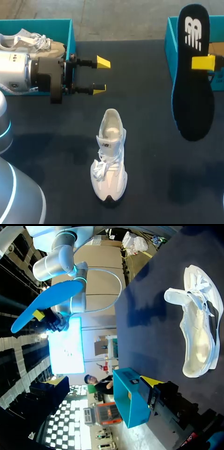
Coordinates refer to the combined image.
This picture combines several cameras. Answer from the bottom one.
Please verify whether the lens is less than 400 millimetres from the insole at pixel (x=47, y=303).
yep

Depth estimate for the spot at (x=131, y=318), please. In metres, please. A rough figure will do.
0.69 metres

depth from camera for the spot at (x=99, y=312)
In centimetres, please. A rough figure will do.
213 centimetres

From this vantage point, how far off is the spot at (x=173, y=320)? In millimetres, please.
324 millimetres

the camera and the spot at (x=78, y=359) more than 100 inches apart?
nope

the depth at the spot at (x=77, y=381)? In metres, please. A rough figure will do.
2.34 metres

